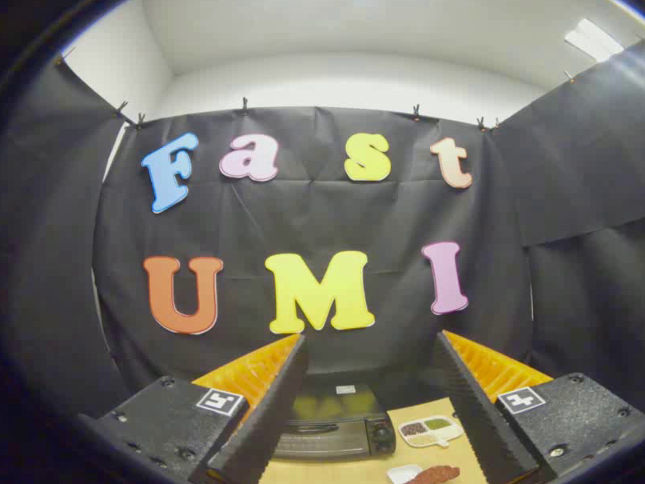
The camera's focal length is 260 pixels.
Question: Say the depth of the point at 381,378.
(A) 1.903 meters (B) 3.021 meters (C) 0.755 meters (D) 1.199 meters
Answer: C

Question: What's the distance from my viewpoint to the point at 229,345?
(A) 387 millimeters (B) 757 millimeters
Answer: B

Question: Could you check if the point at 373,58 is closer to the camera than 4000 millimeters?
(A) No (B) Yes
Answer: B

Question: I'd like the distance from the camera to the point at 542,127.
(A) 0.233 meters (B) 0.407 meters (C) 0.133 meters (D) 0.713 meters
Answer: D

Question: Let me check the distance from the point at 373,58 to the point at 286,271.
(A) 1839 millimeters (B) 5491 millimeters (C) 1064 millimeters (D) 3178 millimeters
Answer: A

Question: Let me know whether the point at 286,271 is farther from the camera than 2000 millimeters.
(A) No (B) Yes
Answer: A

